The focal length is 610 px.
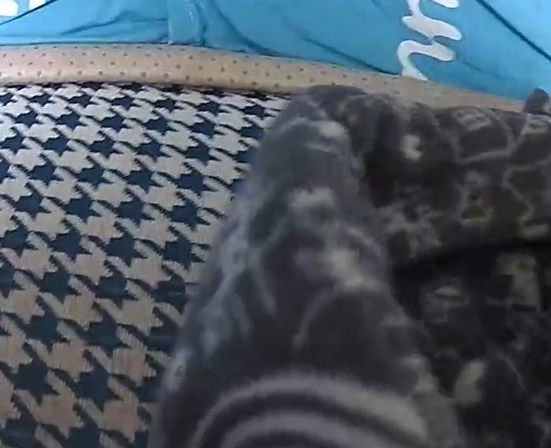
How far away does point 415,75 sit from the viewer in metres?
0.38

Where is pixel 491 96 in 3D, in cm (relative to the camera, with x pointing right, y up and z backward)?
(13.7, 8.6, -37.4)

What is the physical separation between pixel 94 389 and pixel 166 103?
17.7 centimetres

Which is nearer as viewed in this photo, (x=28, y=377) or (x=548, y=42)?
(x=28, y=377)

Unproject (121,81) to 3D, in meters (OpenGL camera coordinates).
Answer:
(-0.091, 0.085, -0.345)

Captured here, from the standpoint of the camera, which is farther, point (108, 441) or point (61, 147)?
point (61, 147)

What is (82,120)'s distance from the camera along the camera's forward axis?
0.31 metres

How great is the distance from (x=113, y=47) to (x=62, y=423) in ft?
0.75

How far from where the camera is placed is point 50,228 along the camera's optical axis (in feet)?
0.84

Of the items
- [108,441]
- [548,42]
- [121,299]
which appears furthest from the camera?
[548,42]

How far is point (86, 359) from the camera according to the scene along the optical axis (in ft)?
0.70

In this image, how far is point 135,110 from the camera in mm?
324

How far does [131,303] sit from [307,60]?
19.7 cm

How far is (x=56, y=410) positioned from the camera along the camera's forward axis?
199mm

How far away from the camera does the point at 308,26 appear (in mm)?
359

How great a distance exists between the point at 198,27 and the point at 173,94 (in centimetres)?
4.6

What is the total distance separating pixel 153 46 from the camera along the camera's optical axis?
13.74 inches

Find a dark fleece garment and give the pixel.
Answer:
(424,279)
